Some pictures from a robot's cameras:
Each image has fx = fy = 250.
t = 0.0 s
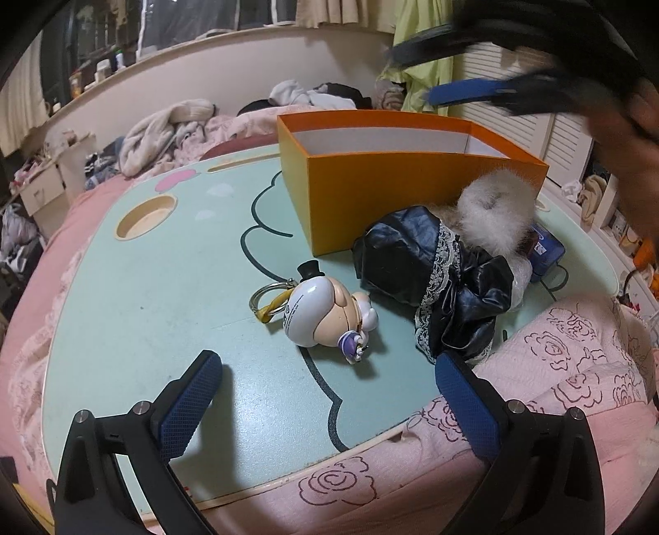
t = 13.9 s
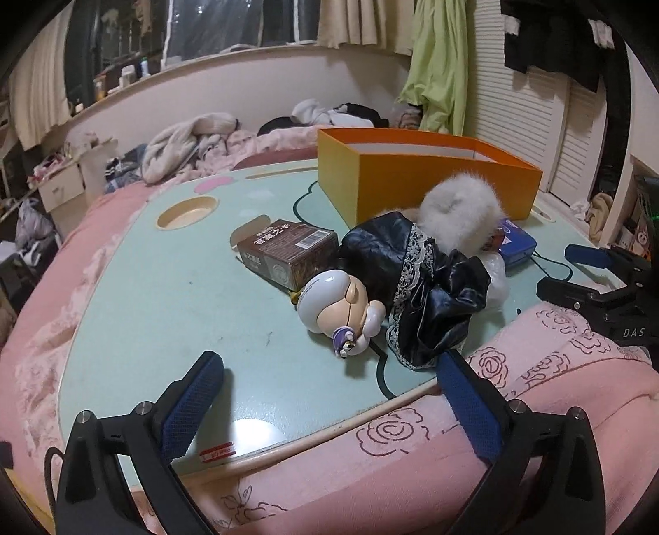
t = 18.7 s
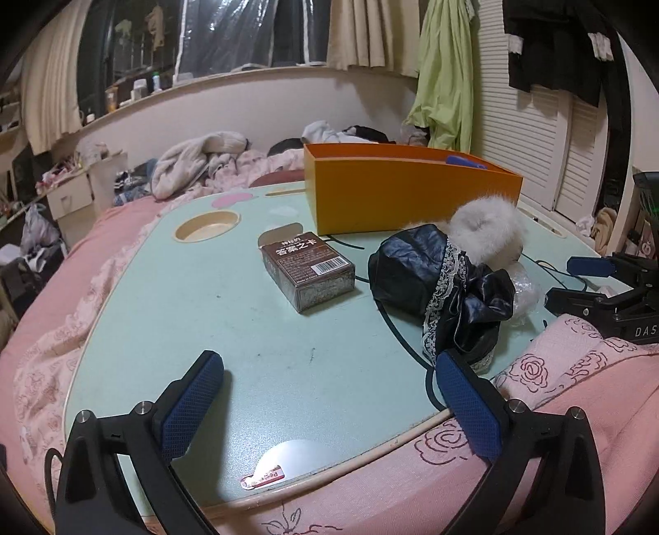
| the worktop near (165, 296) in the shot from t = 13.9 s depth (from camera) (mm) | 151 |
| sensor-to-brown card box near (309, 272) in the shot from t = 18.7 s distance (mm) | 147 |
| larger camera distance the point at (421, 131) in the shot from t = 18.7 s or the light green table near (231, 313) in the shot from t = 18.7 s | point at (421, 131) in the shot from t = 18.7 s |
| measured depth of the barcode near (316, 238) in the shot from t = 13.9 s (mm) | 142 |
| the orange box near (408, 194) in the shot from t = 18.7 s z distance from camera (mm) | 206 |
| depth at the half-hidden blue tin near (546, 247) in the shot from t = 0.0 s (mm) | 144 |
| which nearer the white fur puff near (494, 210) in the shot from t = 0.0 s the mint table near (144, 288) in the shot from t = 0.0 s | white fur puff |
